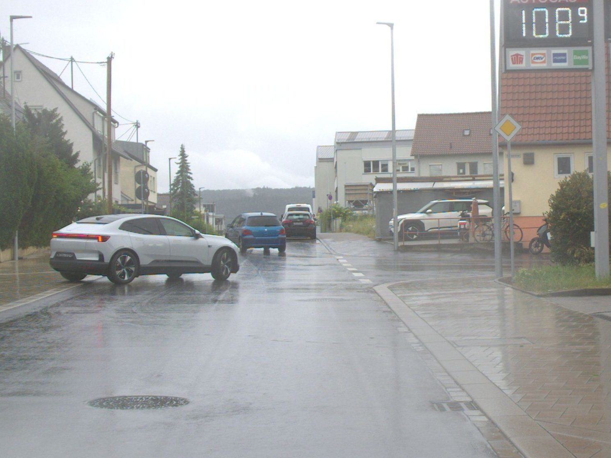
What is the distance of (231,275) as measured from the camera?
1300 inches

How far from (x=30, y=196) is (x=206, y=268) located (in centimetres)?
1390

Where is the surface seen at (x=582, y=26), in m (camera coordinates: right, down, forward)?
(4.95, -3.60, 24.96)

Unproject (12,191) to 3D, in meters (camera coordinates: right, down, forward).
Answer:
(-9.23, -1.15, 44.26)

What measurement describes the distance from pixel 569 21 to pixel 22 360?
25.0 m

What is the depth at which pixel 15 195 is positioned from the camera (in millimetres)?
44279

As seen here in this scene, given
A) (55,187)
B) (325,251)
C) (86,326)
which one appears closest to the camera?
(86,326)

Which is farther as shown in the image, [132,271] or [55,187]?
[55,187]

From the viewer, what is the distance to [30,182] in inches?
1756

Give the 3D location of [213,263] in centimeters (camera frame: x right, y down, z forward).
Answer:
(-212, 78, 3256)

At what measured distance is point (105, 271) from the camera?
3066 centimetres

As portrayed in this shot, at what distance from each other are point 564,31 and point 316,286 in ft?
152

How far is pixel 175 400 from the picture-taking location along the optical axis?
37.7 ft

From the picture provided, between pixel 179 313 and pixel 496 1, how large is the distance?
10149mm

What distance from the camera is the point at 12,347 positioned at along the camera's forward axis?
4423cm

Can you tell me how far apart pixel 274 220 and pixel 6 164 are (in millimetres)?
11587

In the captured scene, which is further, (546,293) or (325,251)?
(325,251)

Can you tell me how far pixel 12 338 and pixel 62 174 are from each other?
6.45 meters

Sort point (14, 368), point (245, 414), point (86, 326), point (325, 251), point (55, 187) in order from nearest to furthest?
point (245, 414), point (86, 326), point (14, 368), point (55, 187), point (325, 251)

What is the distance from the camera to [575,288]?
76.5 feet

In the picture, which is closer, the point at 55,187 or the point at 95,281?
the point at 95,281

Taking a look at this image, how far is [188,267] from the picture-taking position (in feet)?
105

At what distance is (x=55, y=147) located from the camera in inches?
1917
